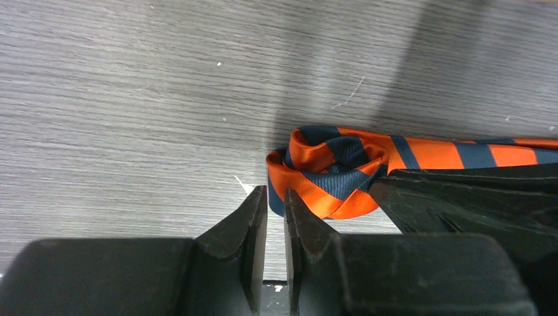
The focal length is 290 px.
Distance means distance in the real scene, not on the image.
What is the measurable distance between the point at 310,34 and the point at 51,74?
0.127 metres

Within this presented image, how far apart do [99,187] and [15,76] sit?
7.3 cm

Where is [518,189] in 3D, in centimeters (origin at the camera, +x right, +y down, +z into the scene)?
(9.0, 1.1, 10.5)

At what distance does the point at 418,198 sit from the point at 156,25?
0.140 metres

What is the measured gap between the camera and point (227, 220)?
98 millimetres

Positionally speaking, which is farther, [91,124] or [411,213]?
[91,124]

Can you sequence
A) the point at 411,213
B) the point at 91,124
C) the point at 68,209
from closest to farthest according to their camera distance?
1. the point at 411,213
2. the point at 91,124
3. the point at 68,209

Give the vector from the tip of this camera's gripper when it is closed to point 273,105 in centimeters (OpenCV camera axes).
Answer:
(-0.1, -4.8, 0.7)

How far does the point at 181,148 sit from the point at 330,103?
0.090m

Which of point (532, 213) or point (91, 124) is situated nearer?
point (532, 213)

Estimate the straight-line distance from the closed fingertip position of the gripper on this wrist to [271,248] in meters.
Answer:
0.090

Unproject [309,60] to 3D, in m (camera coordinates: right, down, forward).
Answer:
(0.016, -0.050, 0.144)

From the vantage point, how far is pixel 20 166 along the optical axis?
0.164 m

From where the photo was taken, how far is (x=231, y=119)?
15.8 cm

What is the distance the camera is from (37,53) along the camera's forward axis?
0.132 m

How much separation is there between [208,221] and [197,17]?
0.131 m

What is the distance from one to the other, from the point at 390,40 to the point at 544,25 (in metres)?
0.079

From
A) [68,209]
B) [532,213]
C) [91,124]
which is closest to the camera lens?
[532,213]

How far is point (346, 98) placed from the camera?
157 millimetres

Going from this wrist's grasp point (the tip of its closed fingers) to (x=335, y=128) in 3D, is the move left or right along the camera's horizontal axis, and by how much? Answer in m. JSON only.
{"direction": "right", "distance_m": 0.035}

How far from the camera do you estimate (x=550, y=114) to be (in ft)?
0.568

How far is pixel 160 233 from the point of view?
0.670 ft

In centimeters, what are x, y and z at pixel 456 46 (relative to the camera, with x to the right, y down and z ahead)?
(9.2, -5.9, 14.5)

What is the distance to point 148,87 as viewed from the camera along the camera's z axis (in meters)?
0.145

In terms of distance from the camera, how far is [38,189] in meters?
0.175

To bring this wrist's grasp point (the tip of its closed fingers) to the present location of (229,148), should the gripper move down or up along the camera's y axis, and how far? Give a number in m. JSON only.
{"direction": "up", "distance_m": 0.025}

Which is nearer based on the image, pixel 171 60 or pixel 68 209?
pixel 171 60
